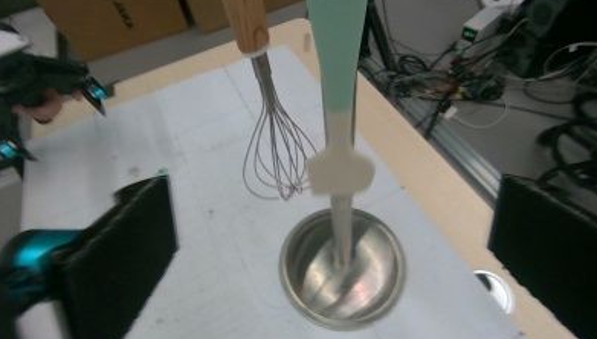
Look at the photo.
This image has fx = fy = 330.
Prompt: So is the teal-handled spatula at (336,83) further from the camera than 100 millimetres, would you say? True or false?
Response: True.

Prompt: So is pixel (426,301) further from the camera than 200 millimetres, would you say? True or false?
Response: True.

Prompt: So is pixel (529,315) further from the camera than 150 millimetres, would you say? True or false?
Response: True.

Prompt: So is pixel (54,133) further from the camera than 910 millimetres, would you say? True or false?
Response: False.

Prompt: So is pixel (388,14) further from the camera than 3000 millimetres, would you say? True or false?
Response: False.

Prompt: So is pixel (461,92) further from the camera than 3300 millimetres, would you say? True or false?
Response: False.

